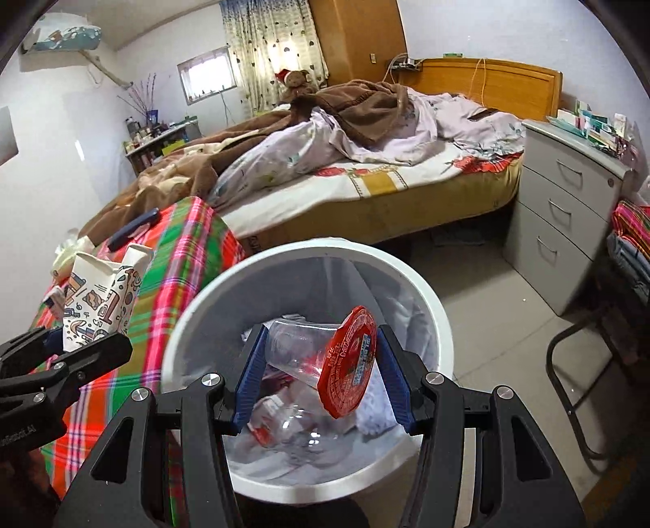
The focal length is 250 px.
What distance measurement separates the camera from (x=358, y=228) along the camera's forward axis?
0.657 metres

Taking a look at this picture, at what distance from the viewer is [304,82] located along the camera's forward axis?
2002mm

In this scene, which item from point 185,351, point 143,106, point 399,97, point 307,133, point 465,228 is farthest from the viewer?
point 143,106

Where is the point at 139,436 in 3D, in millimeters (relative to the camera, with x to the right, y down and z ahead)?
(-50, 47, 44)

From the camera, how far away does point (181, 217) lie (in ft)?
1.413

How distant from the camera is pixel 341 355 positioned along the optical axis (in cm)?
8.9

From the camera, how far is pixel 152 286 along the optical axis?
11.12 inches

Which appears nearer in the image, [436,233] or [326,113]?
[326,113]

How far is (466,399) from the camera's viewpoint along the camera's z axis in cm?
6.7

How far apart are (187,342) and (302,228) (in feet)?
1.521

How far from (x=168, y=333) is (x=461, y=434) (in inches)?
10.33

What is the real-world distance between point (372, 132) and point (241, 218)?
1.803 feet

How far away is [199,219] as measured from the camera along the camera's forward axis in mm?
426

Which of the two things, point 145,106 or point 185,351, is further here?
point 145,106

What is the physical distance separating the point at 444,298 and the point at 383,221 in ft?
1.183

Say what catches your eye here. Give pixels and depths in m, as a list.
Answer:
- red foil lid (345, 362): 0.091 m
- bin (195, 309): 0.226 m

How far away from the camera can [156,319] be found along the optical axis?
0.236 meters

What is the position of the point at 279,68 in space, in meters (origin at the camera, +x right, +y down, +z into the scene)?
(-0.403, -2.059, 1.936)
